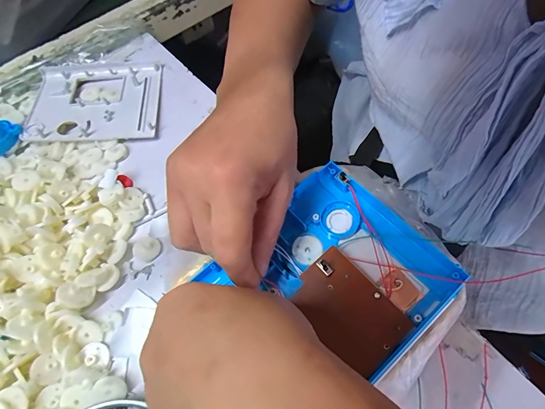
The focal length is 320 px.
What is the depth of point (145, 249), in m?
0.284
